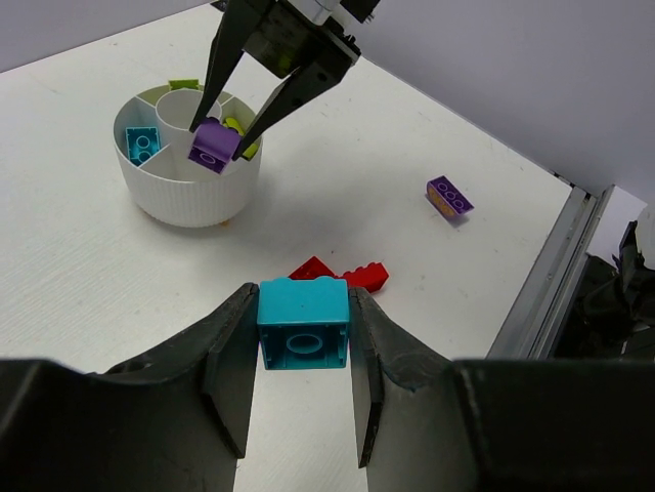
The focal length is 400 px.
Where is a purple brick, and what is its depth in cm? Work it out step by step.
Position in the image: (215, 146)
Opposite edges: (195, 134), (232, 154)
Apparent span = √((232 - 195)² + (154 - 134)²) = 42 px
Actual span ≈ 3.1 cm
Depth = focal length · actual span / apparent span = 400 · 3.1 / 42 = 29.5 cm
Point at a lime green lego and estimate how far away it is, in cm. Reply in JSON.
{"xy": [185, 82], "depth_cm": 43.2}
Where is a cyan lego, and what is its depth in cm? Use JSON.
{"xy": [303, 317], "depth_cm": 13.5}
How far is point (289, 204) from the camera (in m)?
0.50
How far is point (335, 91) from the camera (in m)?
0.65
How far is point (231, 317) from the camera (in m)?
0.11
